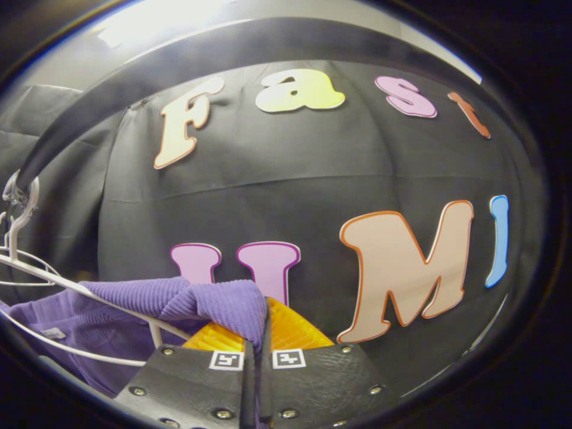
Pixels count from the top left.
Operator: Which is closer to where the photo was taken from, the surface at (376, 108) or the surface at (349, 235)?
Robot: surface at (349, 235)
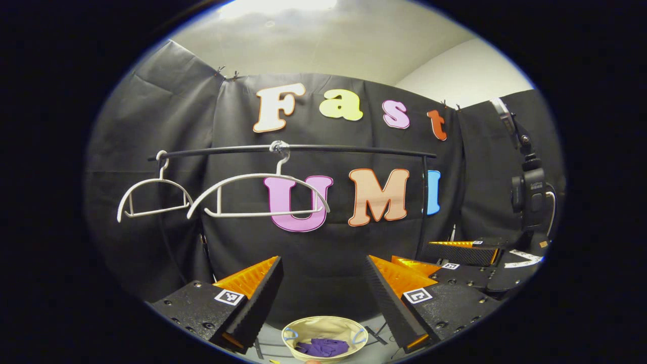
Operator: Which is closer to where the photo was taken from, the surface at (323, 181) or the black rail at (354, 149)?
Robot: black rail at (354, 149)
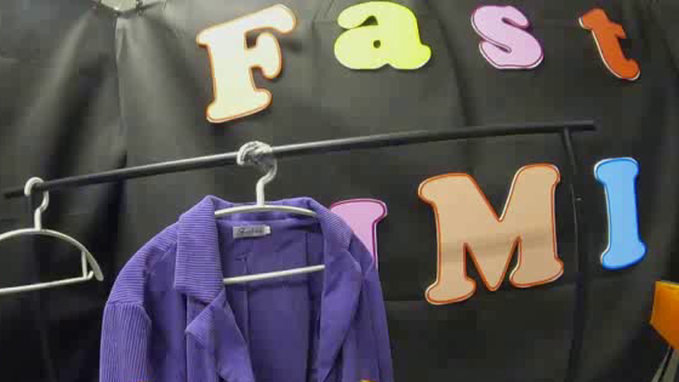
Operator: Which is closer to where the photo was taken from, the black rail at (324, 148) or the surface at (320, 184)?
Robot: black rail at (324, 148)
